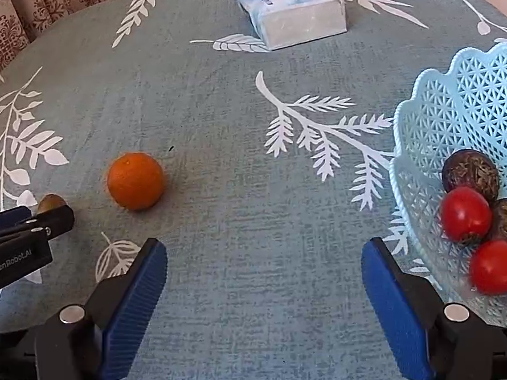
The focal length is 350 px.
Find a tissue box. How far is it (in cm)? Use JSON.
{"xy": [282, 22], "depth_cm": 33.0}
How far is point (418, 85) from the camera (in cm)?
18.9
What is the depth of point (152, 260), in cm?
10.2
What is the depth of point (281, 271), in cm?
18.0
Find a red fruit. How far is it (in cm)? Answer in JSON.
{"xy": [465, 212], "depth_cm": 14.6}
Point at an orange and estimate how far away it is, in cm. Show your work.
Location: (137, 181)
Edge pixels: (115, 201), (156, 160)
Span in pixels = √((156 - 115)² + (201 - 160)²) = 58 px
Real span ≈ 3.8 cm
Distance = focal length · real span / span in pixels = 350 · 3.8 / 58 = 22.9 cm
